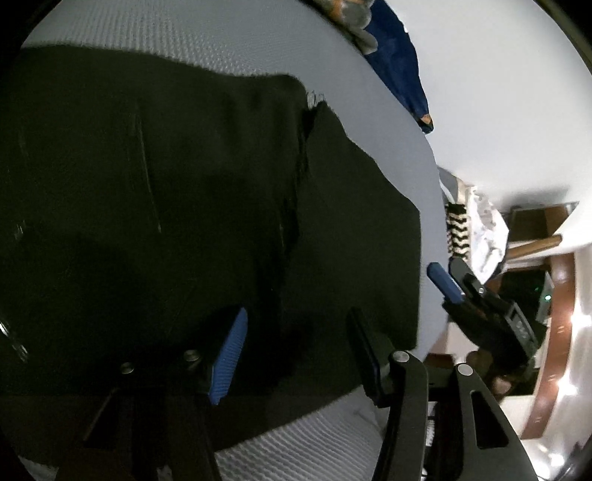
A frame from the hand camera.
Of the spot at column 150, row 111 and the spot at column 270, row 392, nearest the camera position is the spot at column 150, row 111.
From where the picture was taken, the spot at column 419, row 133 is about 549 millimeters away.
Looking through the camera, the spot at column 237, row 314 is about 99 millimeters away.
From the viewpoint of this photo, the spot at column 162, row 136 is 91 millimeters away.
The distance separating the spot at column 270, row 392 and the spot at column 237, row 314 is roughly 60 millimeters.
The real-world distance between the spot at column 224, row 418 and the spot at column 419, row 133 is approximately 732 millimeters.
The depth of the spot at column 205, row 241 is 105 millimeters.
